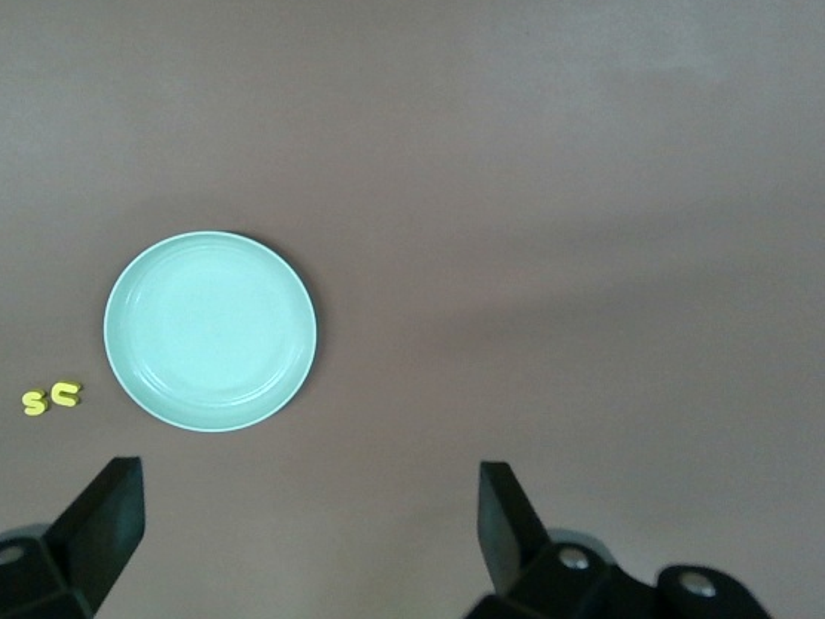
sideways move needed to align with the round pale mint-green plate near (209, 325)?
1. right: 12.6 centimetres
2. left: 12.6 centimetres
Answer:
2. left: 12.6 centimetres
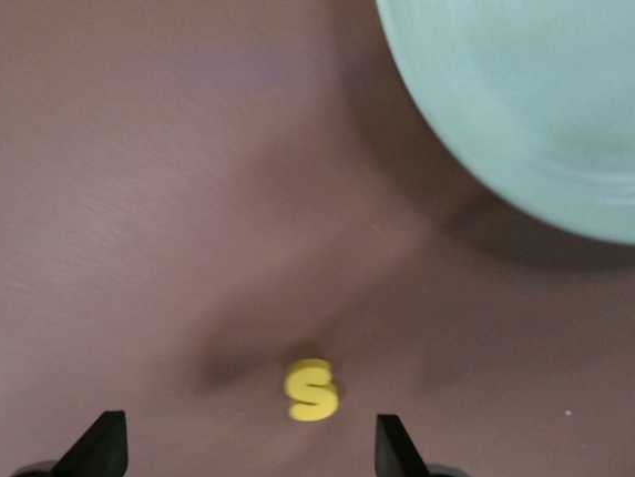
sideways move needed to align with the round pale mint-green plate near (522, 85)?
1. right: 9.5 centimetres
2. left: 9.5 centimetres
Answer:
1. right: 9.5 centimetres
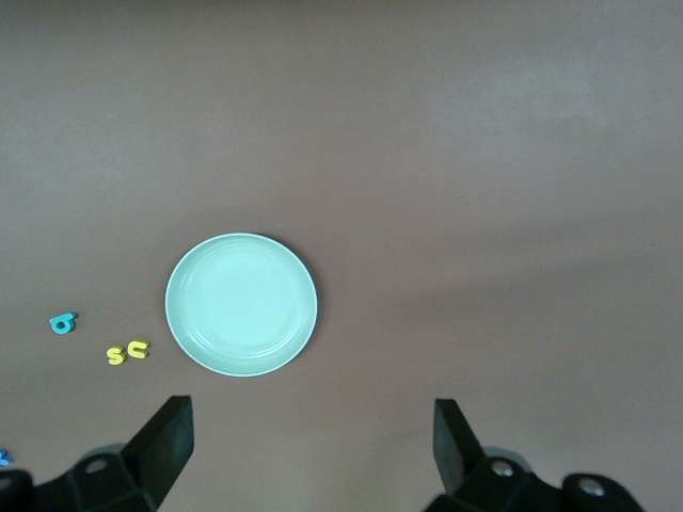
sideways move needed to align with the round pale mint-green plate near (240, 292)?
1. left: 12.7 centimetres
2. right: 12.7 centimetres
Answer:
1. left: 12.7 centimetres
